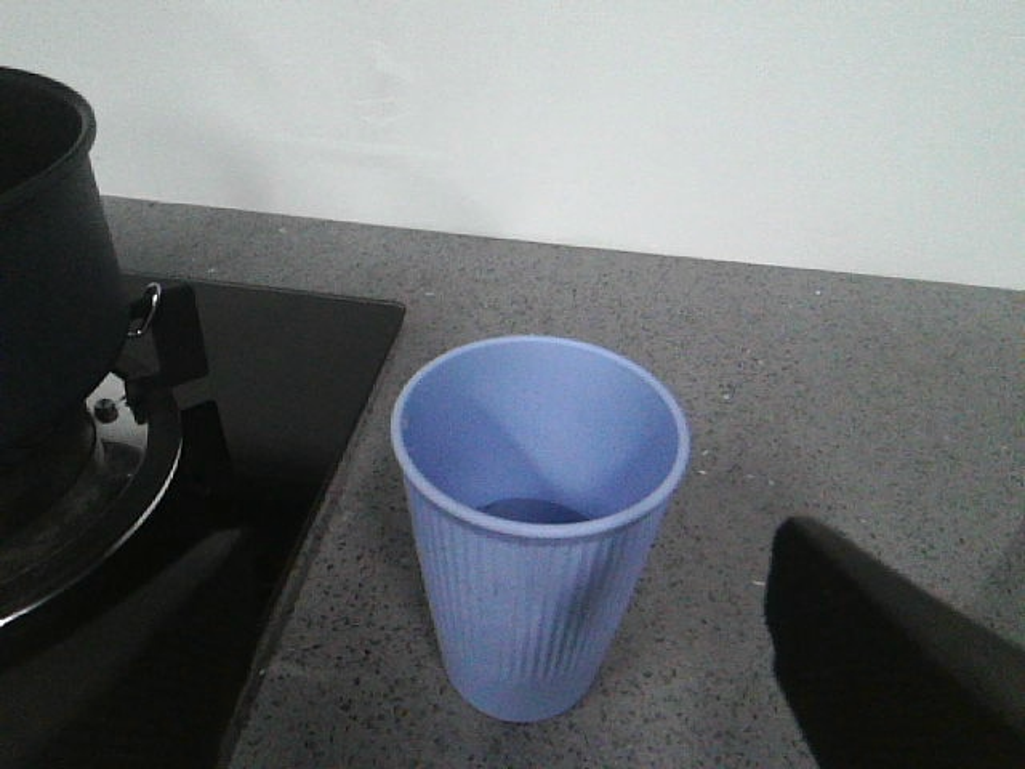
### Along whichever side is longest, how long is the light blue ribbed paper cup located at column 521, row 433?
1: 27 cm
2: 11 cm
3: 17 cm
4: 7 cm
2

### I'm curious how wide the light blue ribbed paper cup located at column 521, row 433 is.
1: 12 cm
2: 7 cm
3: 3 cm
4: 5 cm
2

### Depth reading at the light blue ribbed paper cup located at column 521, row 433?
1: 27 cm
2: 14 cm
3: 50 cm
1

